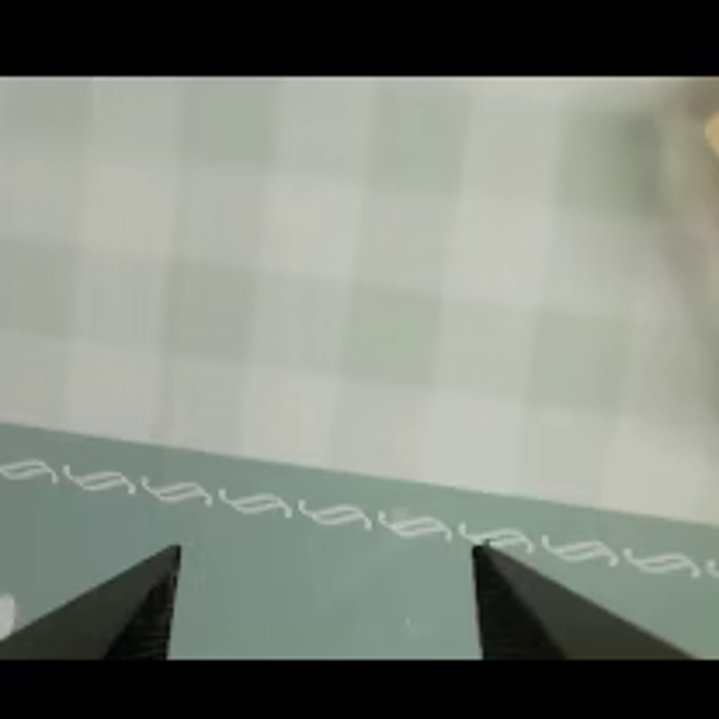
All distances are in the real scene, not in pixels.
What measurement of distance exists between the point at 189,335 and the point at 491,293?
5.13 inches

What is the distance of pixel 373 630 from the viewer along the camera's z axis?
13.54 inches

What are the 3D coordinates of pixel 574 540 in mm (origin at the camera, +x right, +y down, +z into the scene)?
(93, 78, 344)

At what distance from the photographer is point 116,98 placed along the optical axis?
339mm

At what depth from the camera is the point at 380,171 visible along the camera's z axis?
338mm

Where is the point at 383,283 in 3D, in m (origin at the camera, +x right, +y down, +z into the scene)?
(0.010, -0.032, 0.341)

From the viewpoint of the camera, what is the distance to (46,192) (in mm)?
341

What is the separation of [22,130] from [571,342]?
0.818 feet

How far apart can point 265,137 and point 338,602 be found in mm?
202

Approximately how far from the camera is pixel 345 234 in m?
0.340

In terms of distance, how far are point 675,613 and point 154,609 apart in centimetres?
25.8

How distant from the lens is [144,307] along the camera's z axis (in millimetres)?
342

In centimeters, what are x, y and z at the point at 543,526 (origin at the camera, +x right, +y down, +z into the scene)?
(7.9, 7.2, 34.4)

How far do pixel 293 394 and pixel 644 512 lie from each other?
0.520 feet

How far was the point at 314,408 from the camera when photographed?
1.128 ft

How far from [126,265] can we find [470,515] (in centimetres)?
18.4

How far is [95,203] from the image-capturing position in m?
0.341

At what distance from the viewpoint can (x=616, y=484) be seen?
0.343m
